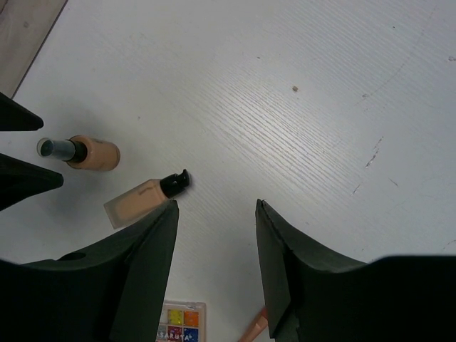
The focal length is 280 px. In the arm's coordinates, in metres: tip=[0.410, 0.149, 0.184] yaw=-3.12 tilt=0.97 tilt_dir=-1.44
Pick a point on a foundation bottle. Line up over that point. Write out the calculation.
Foundation bottle: pixel (84, 152)
Where the gripper would land: (246, 200)
Gap right in the picture ≈ -0.165 m
Gap up in the picture ≈ 0.049 m
Picture right, in the arm's axes = (cos(yaw), sin(yaw)) = (cos(-3.12), sin(-3.12)) = (-1.000, -0.022)
Picture up, in the arm's axes = (-sin(yaw), cos(yaw)) = (0.022, -1.000)
Move = gap right × picture right + gap up × picture up = -0.165 × (-1.000, -0.022) + 0.049 × (0.022, -1.000) = (0.166, -0.045) m
New position = tip + move = (0.410, 0.149) + (0.166, -0.045) = (0.576, 0.104) m
Length of the move = √(0.166² + (-0.045)²) = 0.172 m
Already lined up (within 0.02 m)? 0.172 ≥ 0.02, so no
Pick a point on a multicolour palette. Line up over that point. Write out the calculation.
Multicolour palette: pixel (182, 320)
Where the gripper would land: (246, 200)
Gap right in the picture ≈ -0.074 m
Gap up in the picture ≈ -0.138 m
Picture right, in the arm's axes = (cos(yaw), sin(yaw)) = (cos(-3.12), sin(-3.12)) = (-1.000, -0.022)
Picture up, in the arm's axes = (-sin(yaw), cos(yaw)) = (0.022, -1.000)
Move = gap right × picture right + gap up × picture up = -0.074 × (-1.000, -0.022) + (-0.138) × (0.022, -1.000) = (0.071, 0.140) m
New position = tip + move = (0.410, 0.149) + (0.071, 0.140) = (0.481, 0.289) m
Length of the move = √(0.071² + 0.140²) = 0.157 m
Already lined up (within 0.02 m)? 0.157 ≥ 0.02, so no
